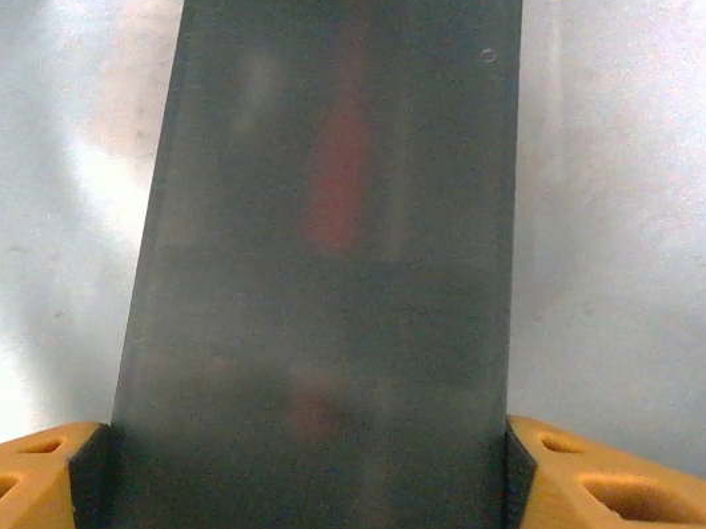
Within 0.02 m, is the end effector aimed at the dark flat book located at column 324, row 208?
nope

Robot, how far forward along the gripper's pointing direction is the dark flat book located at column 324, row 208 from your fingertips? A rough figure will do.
About 2 cm.

